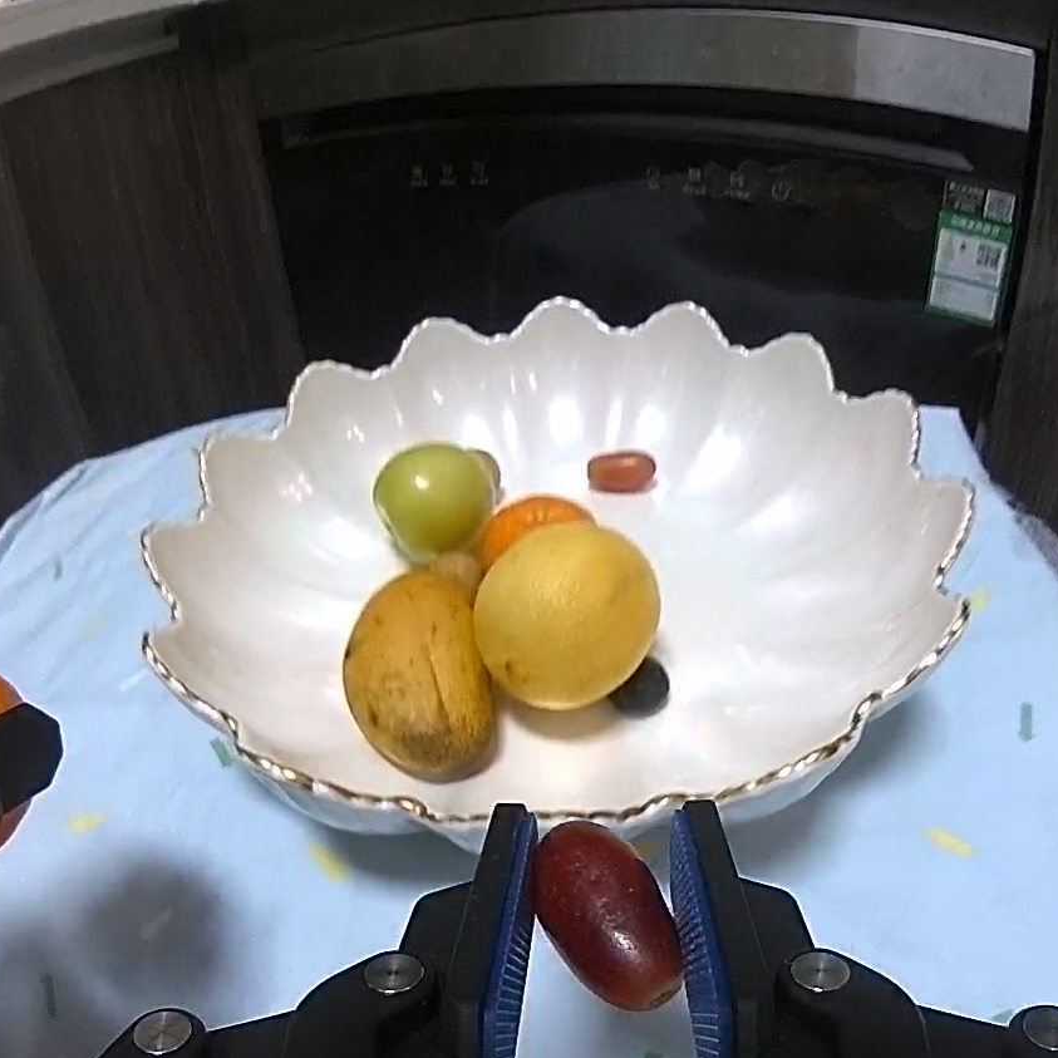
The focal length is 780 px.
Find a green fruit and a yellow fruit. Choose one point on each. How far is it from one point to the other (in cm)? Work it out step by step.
Green fruit: at (433, 497), depth ≈ 28.5 cm
Yellow fruit: at (565, 610), depth ≈ 21.6 cm
Difference in the image plane ≈ 6.9 cm
Depth difference = 28.5 - 21.6 = 6.9 cm
Straight-line distance = √(difference in the image plane² + depth difference²) = √(6.9² + 6.9²) = 9.8 cm
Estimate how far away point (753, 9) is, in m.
0.334
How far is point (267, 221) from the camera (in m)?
0.578
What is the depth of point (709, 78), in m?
0.373
